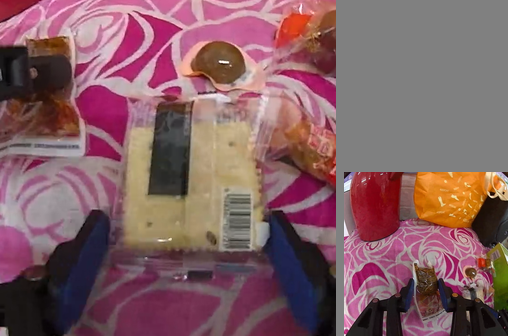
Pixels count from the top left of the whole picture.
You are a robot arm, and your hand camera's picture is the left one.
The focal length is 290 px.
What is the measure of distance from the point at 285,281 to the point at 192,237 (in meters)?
0.037

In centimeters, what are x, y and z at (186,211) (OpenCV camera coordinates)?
(0.7, 1.6, 10.5)

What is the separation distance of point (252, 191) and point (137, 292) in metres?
0.061

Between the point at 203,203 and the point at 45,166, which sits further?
the point at 45,166

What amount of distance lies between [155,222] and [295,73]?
111mm

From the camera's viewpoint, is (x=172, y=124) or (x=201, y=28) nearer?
(x=172, y=124)

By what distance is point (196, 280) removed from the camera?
107 millimetres

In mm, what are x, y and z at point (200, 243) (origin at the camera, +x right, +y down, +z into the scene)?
(11, 27, 99)

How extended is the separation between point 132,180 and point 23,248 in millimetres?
65

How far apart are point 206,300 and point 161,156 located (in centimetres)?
6.1

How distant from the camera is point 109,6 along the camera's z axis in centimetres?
18.9

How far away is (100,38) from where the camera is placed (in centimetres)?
17.3

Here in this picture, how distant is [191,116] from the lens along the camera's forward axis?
0.122m

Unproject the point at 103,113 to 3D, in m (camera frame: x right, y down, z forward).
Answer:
(-0.035, -0.028, 0.148)

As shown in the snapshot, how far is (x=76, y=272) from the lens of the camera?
79 mm

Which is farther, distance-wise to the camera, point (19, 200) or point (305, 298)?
point (19, 200)

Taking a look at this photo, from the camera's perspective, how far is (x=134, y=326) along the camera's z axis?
0.334ft

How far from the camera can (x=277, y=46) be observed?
14.8cm

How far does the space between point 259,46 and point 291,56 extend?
20 millimetres

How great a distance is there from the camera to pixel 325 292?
0.064m

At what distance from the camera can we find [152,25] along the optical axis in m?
0.172

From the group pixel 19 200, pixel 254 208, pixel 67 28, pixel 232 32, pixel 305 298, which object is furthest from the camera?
pixel 67 28

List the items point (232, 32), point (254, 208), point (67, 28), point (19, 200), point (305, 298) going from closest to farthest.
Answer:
1. point (305, 298)
2. point (254, 208)
3. point (19, 200)
4. point (232, 32)
5. point (67, 28)
